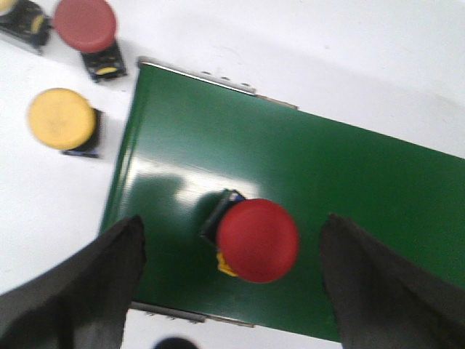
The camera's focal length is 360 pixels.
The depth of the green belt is 25 centimetres.
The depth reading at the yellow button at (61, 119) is 22 centimetres.
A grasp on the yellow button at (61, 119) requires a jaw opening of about 4 centimetres.
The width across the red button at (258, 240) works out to 4 centimetres.
